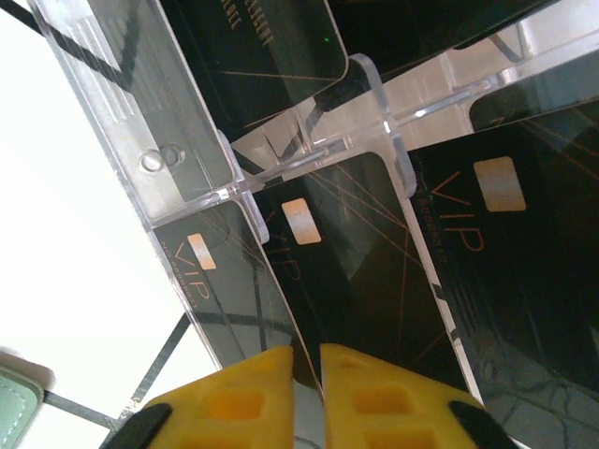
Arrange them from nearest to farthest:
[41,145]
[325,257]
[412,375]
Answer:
[412,375] < [325,257] < [41,145]

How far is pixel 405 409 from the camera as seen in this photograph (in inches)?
2.76

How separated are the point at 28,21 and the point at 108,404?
0.12 meters

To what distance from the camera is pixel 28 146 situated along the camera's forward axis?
11.3cm

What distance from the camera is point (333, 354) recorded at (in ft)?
0.27

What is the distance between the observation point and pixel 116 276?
0.12 m

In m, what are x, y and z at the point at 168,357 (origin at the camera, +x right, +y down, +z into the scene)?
(-0.046, 0.045, 0.129)

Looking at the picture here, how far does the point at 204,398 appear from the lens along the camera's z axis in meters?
0.07

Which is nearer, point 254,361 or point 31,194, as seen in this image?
point 254,361

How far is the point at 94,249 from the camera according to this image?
0.12m

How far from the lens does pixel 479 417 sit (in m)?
0.06

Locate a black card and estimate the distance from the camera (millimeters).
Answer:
(365,282), 89 millimeters

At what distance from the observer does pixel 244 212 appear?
9.9 centimetres

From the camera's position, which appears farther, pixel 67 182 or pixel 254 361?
pixel 67 182

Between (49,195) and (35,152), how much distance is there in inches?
0.54

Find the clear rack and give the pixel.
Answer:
(140, 112)

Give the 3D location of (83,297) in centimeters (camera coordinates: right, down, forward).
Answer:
(-7.1, 2.3, 12.0)

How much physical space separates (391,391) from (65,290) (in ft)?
0.35

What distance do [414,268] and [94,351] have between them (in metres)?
0.11
